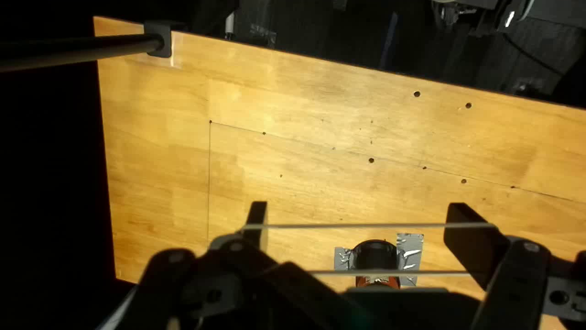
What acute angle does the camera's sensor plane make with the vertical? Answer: about 64 deg
